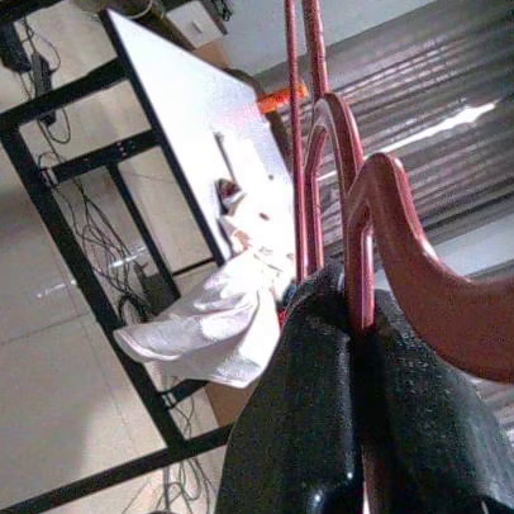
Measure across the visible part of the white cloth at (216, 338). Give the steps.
Real size: about 15.7 cm
Opposite edges: (189, 293), (246, 385)
Size in pixels = sqrt((246 - 189)^2 + (385 - 293)^2) = 108 px
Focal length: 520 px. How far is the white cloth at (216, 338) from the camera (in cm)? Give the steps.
Distance = focal length * real size / size in pixels = 520 * 15.7 / 108 = 75.6 cm
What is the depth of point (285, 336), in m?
0.073
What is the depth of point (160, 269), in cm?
86.6
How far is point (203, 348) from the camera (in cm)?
73.2
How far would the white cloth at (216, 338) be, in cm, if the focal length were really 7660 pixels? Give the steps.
Distance = focal length * real size / size in pixels = 7660 * 15.7 / 108 = 1113.5 cm
